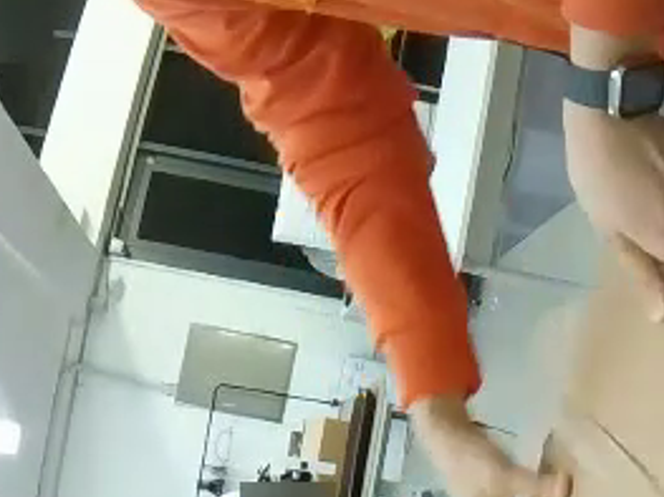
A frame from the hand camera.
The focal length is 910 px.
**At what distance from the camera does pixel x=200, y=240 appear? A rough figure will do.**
5.3 metres

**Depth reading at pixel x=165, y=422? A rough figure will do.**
5.0 metres

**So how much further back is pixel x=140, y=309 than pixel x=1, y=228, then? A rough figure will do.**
1.5 metres

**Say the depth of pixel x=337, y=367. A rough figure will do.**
5.2 metres

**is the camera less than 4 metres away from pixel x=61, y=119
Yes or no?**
no

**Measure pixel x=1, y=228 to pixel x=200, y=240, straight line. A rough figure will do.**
1.8 metres

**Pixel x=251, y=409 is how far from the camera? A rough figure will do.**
5.1 metres

